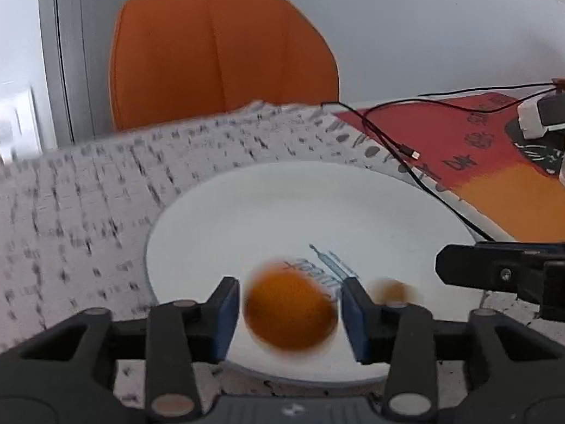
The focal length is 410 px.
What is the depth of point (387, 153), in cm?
41.8
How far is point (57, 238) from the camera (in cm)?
27.7
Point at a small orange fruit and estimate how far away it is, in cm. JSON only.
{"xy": [289, 312], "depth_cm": 13.1}
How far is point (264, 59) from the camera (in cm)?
80.3
